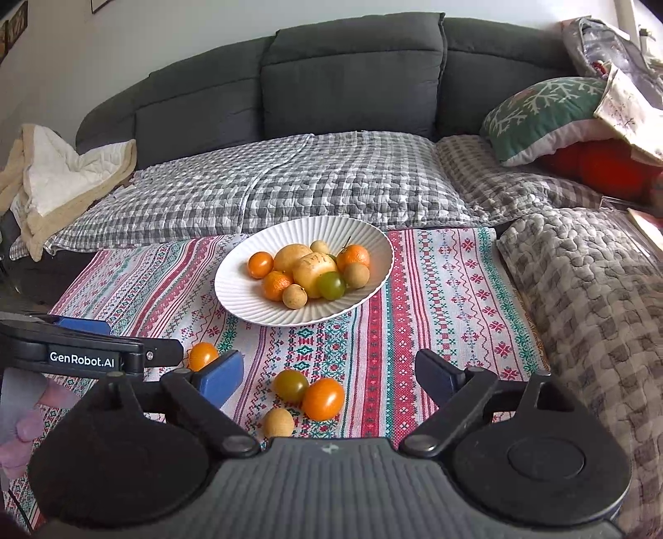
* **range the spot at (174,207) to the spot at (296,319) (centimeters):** 41.3
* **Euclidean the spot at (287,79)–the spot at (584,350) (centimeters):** 102.3
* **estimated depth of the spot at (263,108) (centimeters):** 92.3
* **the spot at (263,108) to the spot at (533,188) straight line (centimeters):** 88.9
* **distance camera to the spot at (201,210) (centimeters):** 52.1
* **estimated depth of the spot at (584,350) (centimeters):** 20.2
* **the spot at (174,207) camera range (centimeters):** 54.5
